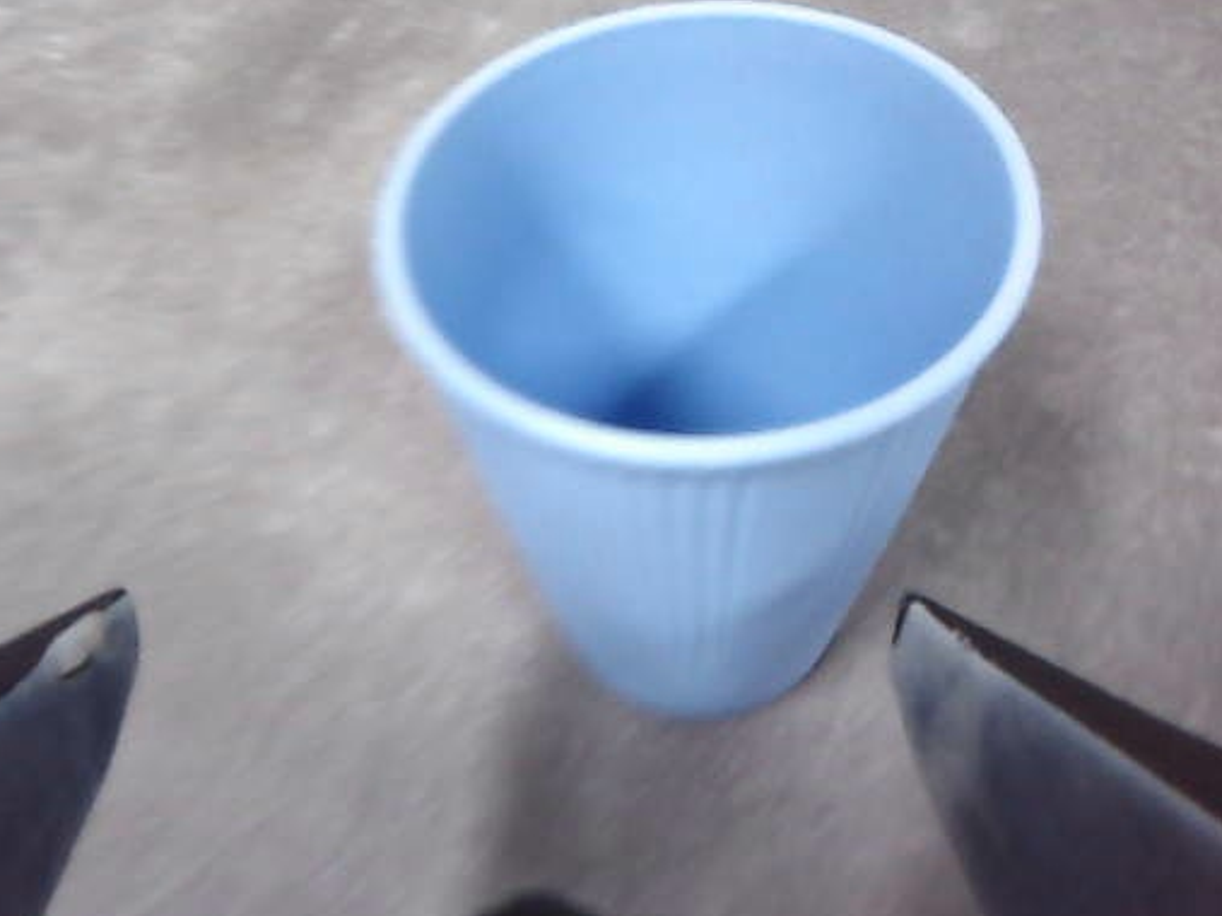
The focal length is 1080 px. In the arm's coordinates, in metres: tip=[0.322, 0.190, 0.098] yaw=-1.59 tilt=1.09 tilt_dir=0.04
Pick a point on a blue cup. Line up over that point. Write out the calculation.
Blue cup: pixel (707, 249)
Spot straight below the gripper: (565, 858)
Offset right in the picture ≈ 0.031 m
Offset up in the picture ≈ 0.077 m
Picture right, in the arm's axes = (cos(yaw), sin(yaw)) = (cos(-1.59), sin(-1.59)) = (-0.019, -1.000)
Picture up, in the arm's axes = (-sin(yaw), cos(yaw)) = (1.000, -0.019)
Move = offset right * picture right + offset up * picture up = 0.031 * (-0.019, -1.000) + 0.077 * (1.000, -0.019) = (0.076, -0.032) m
New position = tip + move = (0.322, 0.190) + (0.076, -0.032) = (0.398, 0.158) m
Length of the move = sqrt(0.076^2 + (-0.032)^2) = 0.082 m
Lined up before moving (within 0.02 m)? 0.082 >= 0.02, so no
